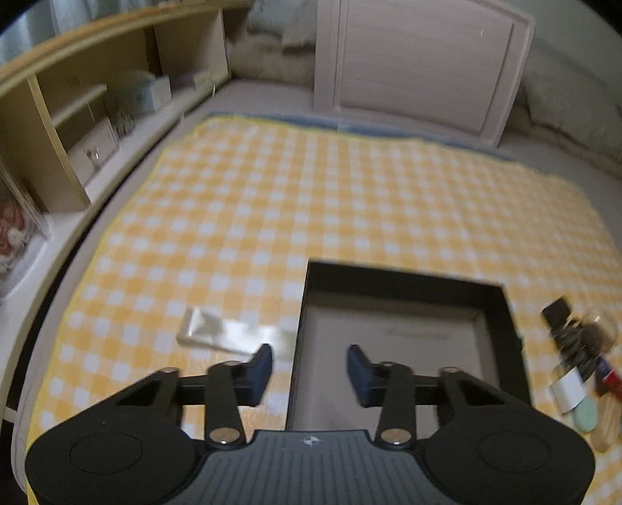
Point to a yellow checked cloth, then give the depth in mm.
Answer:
[272, 202], 395 mm

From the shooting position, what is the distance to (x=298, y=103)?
0.672m

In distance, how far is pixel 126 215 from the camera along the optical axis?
345mm

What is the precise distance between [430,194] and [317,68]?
1.437 feet

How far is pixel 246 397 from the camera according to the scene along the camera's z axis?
9.3 centimetres

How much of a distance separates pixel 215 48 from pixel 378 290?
933mm

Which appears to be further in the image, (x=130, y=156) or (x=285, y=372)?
(x=130, y=156)

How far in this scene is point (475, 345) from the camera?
0.926ft

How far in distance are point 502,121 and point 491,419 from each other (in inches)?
32.66

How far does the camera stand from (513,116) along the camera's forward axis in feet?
2.209

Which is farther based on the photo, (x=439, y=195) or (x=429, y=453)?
(x=439, y=195)

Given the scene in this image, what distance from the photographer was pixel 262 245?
34.5 cm

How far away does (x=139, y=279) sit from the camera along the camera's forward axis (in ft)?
0.965

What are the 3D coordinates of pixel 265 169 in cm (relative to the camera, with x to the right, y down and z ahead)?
(-7.4, -17.9, 43.8)

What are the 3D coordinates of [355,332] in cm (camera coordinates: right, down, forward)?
(4.3, 5.0, 28.1)

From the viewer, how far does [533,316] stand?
298 millimetres

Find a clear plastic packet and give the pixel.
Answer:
[226, 330]

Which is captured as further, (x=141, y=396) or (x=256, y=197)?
(x=256, y=197)

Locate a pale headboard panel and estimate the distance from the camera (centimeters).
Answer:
[420,66], 50.9 centimeters

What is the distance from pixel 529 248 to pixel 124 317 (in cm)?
57.2

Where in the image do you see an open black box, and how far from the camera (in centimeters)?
(502,323), 24.5 centimeters
